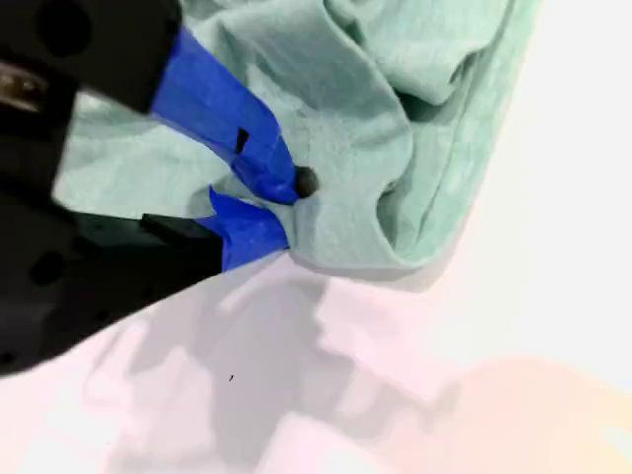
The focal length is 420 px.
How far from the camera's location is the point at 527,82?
0.116 meters

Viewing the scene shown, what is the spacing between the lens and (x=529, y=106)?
115 millimetres

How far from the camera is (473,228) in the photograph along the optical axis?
11.5 cm

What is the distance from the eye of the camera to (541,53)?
0.116 m

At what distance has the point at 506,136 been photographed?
0.380 ft

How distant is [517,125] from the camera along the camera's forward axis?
0.115 m

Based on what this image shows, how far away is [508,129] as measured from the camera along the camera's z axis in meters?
0.116

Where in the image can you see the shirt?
[374,59]

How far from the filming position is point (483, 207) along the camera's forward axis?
115 millimetres
